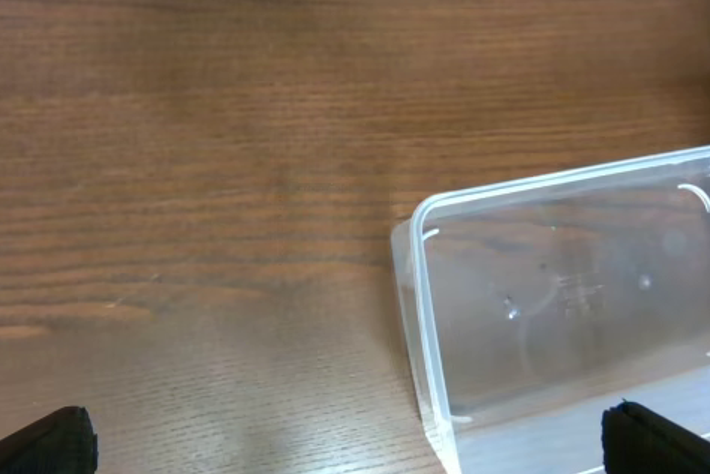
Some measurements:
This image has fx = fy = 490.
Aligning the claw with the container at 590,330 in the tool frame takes 18.4 centimeters to the right and 16.0 centimeters down.
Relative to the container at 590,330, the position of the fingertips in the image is lower.
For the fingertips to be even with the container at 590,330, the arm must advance 26.3 centimeters.
